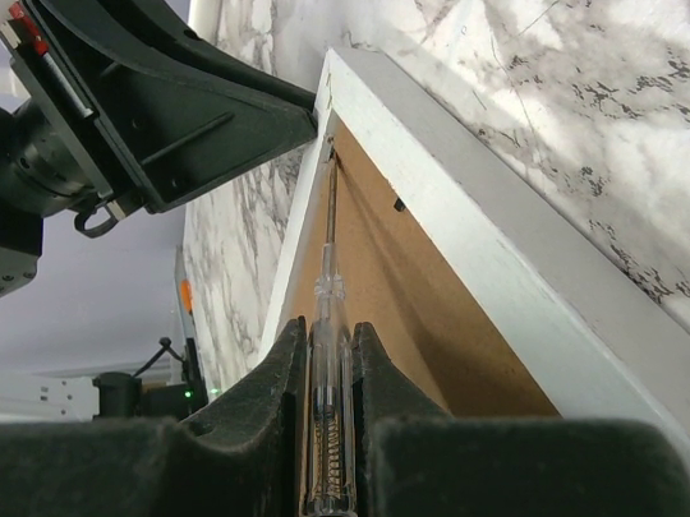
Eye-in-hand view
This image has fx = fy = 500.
Out of the spot at <452, 174> and the spot at <645, 190>, closest to the camera is the spot at <645, 190>.
Out of the spot at <15, 226> and the spot at <224, 227>, closest to the camera is the spot at <15, 226>.
Out of the spot at <49, 37> and the spot at <345, 32>, closest to the camera is the spot at <49, 37>.
The camera is separated from the spot at <84, 149> by 220 mm.
